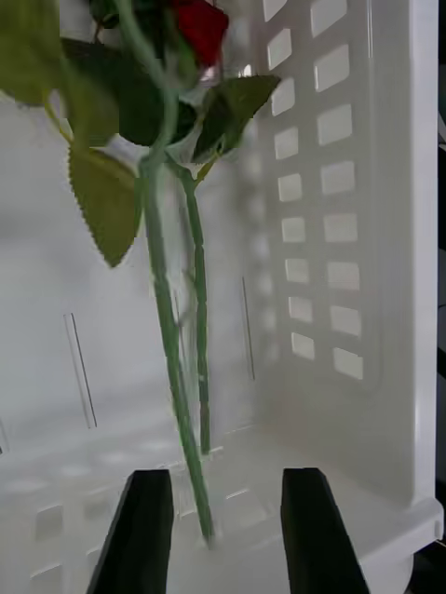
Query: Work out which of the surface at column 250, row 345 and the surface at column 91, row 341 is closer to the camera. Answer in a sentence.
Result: Of the surface at column 250, row 345 and the surface at column 91, row 341, the one in front from the camera's view is the surface at column 91, row 341.
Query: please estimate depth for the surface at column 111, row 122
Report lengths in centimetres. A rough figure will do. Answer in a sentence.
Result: The camera depth at the surface at column 111, row 122 is 19 centimeters.
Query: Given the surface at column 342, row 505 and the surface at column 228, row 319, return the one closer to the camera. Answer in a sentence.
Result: Comparing how far the surface at column 342, row 505 and the surface at column 228, row 319 are from the camera, the nearer is the surface at column 342, row 505.
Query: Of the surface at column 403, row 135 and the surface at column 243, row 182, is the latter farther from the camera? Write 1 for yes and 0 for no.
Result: 1
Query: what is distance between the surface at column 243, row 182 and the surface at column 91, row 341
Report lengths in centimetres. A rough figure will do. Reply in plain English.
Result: Straight-line distance, the surface at column 243, row 182 to the surface at column 91, row 341: 13 centimeters.
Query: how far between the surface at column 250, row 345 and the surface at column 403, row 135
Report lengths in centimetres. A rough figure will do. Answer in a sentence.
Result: Going straight from the surface at column 250, row 345 to the surface at column 403, row 135 covers 15 centimeters.
